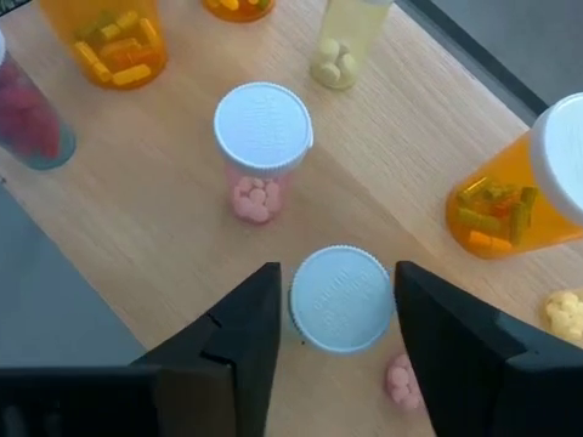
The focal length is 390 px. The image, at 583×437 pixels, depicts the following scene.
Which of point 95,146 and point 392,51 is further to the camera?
point 392,51

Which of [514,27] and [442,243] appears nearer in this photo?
[442,243]

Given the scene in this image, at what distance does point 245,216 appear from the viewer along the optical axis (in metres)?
0.160

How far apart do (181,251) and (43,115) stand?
6.6cm

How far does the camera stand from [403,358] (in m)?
0.153

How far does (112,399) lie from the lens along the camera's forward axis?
3.6cm

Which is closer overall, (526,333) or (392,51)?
(526,333)

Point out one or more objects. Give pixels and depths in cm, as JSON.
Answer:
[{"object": "white-capped pink-pill bottle", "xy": [340, 301], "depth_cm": 9.9}, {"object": "shelf", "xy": [167, 231], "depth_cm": 15.8}]

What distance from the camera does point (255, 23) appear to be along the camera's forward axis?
19.0cm

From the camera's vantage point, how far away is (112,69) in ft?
0.535

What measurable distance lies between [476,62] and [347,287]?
5.269 ft

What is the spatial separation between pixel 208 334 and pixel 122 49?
0.133 metres

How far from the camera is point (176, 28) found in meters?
0.184

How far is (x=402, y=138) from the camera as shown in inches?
7.14

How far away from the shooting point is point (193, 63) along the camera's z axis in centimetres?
18.0

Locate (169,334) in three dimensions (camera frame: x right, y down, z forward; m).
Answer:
(-0.045, 0.043, 0.147)

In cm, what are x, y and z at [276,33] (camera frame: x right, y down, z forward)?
(-0.7, -8.9, 19.0)

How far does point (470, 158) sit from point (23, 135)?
18.1cm
